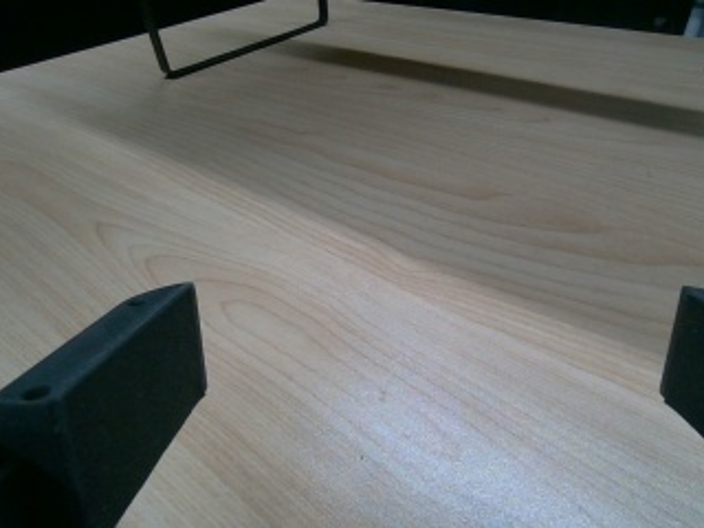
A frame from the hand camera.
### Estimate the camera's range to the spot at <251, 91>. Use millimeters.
494mm.

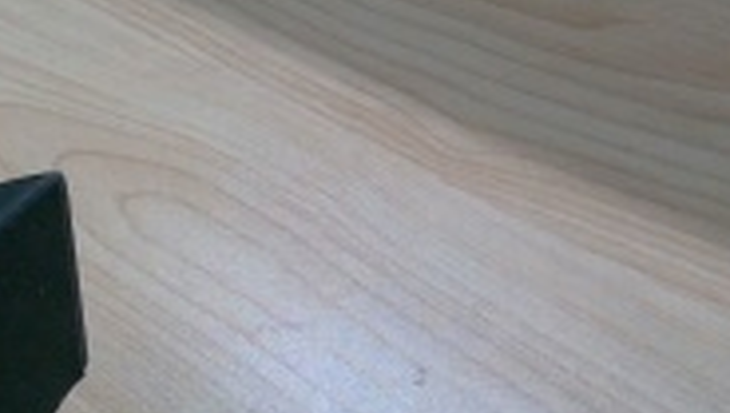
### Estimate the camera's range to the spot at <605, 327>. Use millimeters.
211mm.

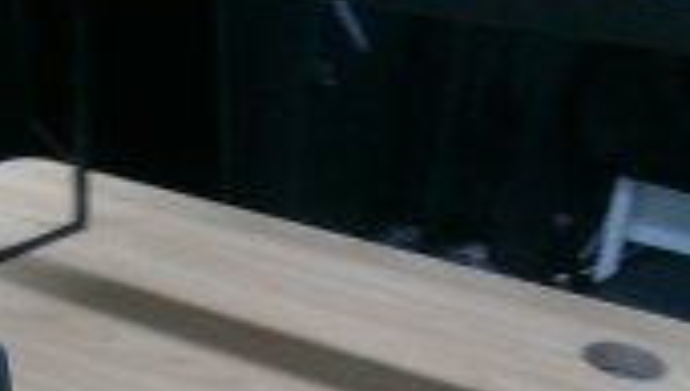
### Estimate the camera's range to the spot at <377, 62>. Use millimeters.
2178mm.

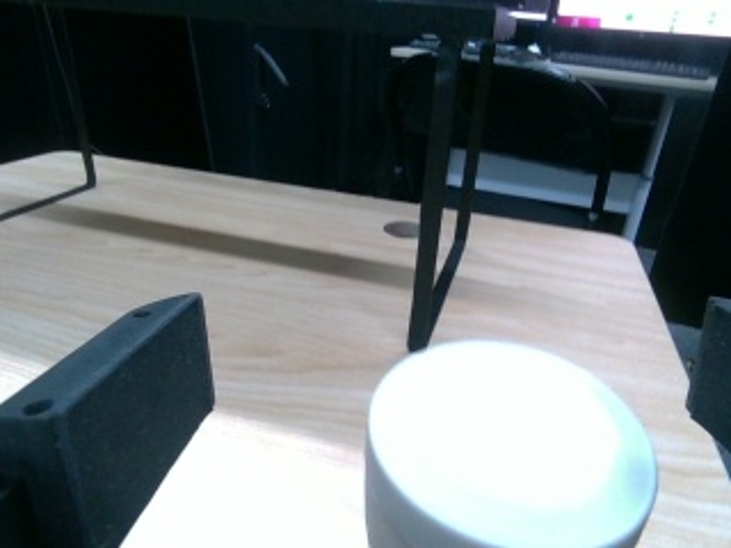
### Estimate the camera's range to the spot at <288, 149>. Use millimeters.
2120mm.

